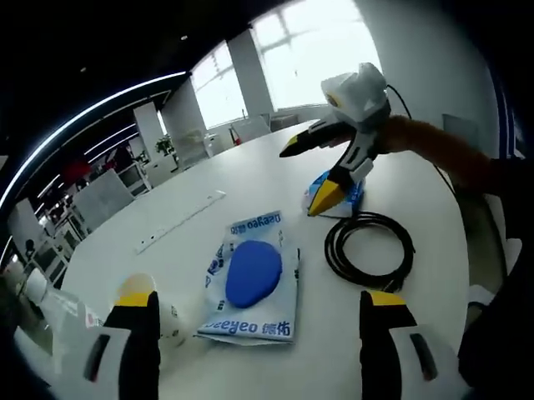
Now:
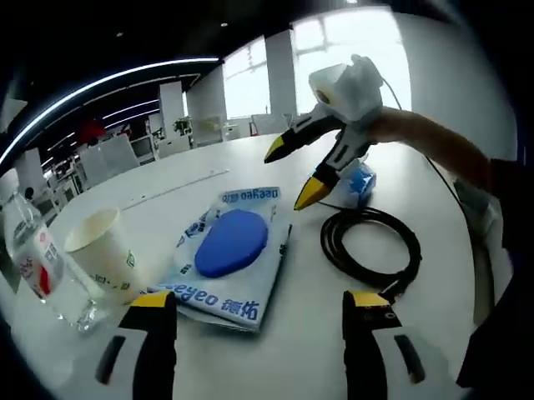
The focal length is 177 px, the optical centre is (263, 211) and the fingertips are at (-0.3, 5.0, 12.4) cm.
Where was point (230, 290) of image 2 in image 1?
[264, 316]
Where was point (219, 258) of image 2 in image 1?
[248, 290]
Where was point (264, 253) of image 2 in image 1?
[283, 278]
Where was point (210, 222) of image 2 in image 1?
[227, 256]
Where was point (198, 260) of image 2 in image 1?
[230, 294]
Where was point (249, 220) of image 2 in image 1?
[261, 249]
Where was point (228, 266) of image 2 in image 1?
[257, 295]
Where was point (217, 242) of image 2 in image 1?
[240, 274]
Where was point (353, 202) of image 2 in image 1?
[349, 210]
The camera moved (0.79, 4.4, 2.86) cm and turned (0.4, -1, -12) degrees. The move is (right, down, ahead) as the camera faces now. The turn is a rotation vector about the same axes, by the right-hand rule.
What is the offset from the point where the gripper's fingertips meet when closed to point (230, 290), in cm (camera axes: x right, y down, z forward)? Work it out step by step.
Same point in image 1: (264, 316)
Lens distortion: too large to triangulate
Estimated depth ≈ 13.5 cm
Right of the camera ≈ -2.7 cm
Down from the camera ≈ 6.6 cm
Offset = (right, down, depth) - fingertips = (-2.7, 6.6, 13.5) - (-0.3, 5.0, 12.4) = (-2.4, 1.6, 1.1) cm
Between the fingers? maybe
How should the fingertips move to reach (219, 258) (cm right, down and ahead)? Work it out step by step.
Same point in image 1: (248, 290)
Lens distortion: too large to triangulate
Estimated depth ≈ 16.5 cm
Right of the camera ≈ -4.3 cm
Down from the camera ≈ 4.6 cm
Offset = (right, down, depth) - fingertips = (-4.3, 4.6, 16.5) - (-0.3, 5.0, 12.4) = (-4.0, -0.4, 4.1) cm
Between the fingers? no
